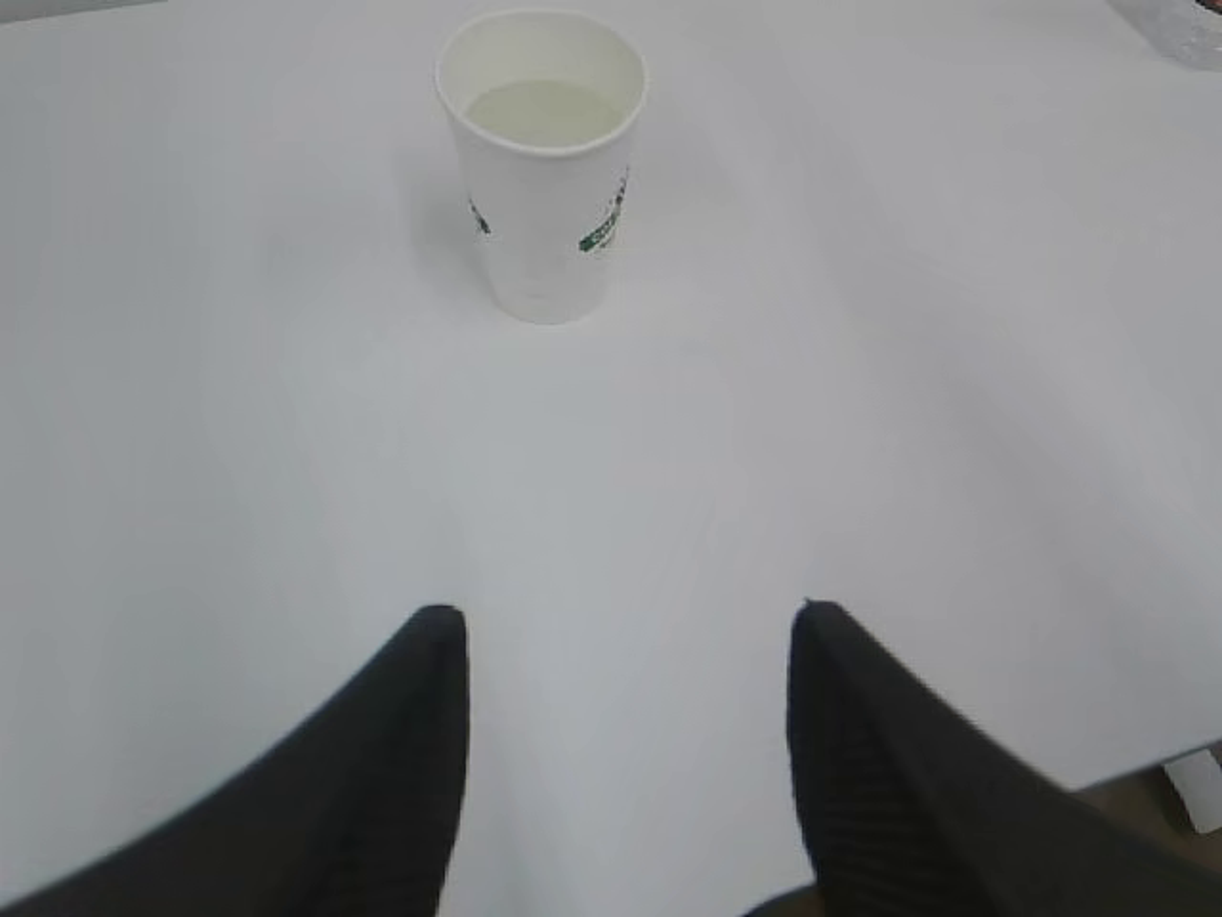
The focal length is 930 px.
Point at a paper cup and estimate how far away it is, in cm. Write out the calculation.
Position in the image: (543, 165)
Opposite edges: (465, 184), (634, 139)
Size in the image = √((634 − 465)² + (184 − 139)²) = 175 px
Actual size ≈ 6.4 cm
Depth = focal length × actual size / size in the image = 930 × 6.4 / 175 = 34.0 cm
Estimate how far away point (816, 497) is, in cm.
36.1
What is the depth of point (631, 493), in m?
0.357
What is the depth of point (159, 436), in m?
0.356
